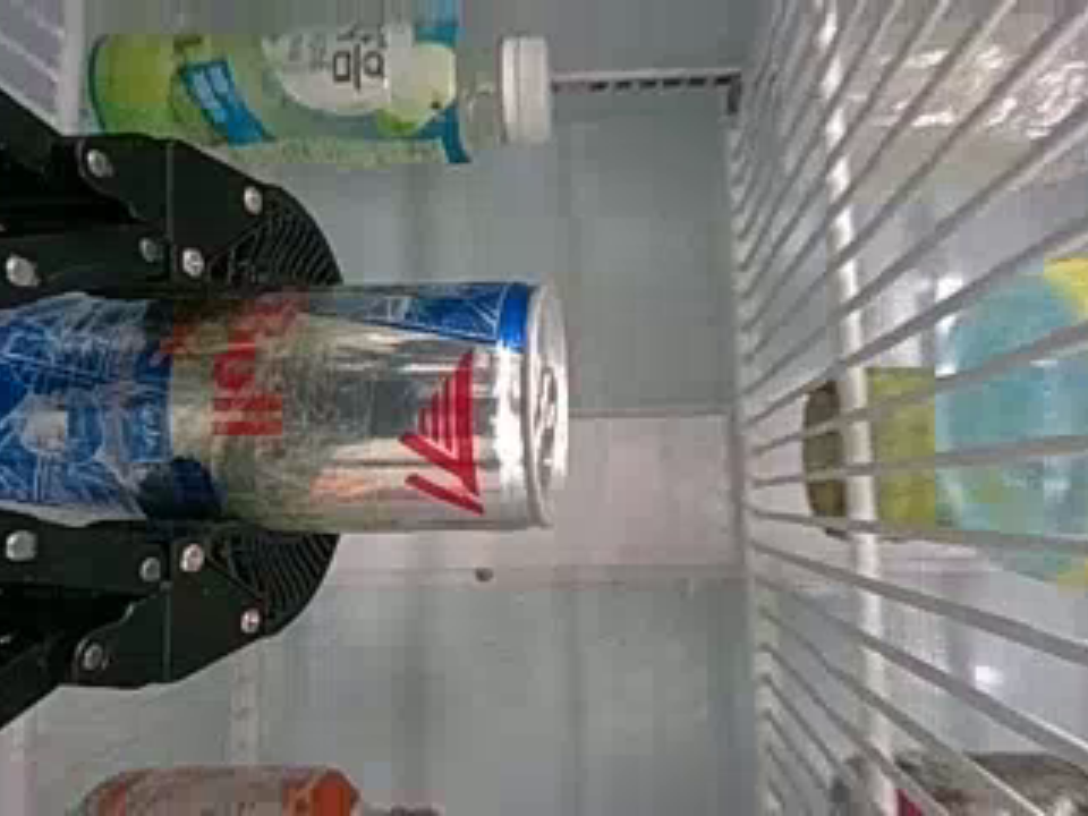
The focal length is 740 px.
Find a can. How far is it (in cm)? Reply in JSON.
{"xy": [348, 409], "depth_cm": 13.8}
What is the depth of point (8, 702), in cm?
9.8
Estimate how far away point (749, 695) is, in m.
0.407
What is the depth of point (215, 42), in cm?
28.1
